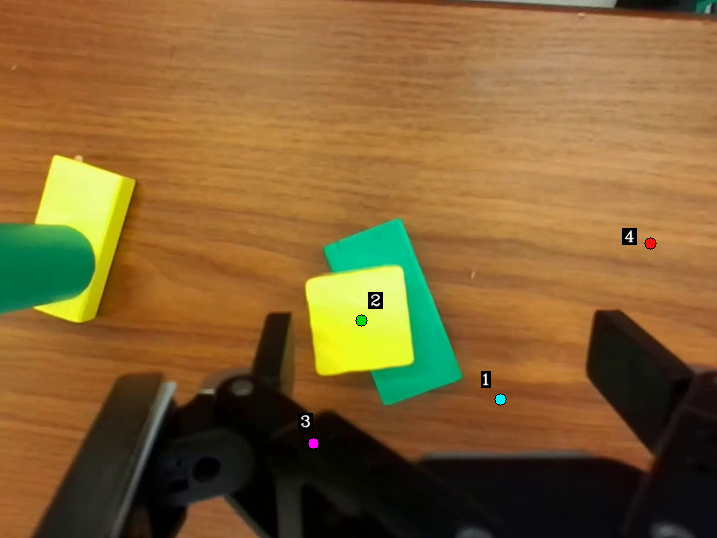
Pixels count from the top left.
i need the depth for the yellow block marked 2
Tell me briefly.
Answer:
Its depth is about 171 mm.
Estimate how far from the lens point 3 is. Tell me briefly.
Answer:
The camera is 88 mm from point 3.
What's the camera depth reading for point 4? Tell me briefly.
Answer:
211 mm or so.
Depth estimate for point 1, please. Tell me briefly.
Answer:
Estimated at 218 mm.
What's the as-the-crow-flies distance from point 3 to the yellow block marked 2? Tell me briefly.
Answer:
I'd say 84 mm.
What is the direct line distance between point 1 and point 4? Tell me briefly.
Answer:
Around 83 mm.
